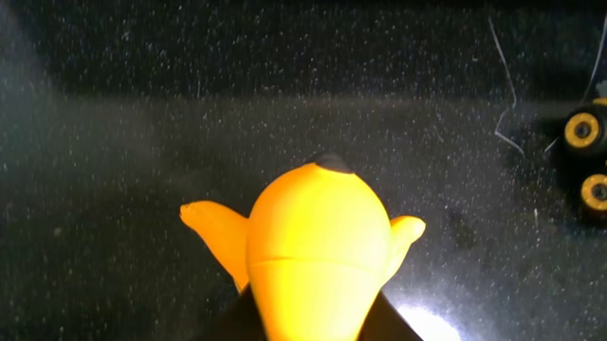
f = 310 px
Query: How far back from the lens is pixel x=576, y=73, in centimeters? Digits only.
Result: 23.8
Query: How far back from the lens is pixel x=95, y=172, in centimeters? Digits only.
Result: 19.3
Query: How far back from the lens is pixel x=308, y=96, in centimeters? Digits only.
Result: 21.8
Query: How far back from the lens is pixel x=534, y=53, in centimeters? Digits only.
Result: 24.0
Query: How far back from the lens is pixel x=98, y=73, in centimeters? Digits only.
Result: 21.0
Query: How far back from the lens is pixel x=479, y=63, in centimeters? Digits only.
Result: 23.4
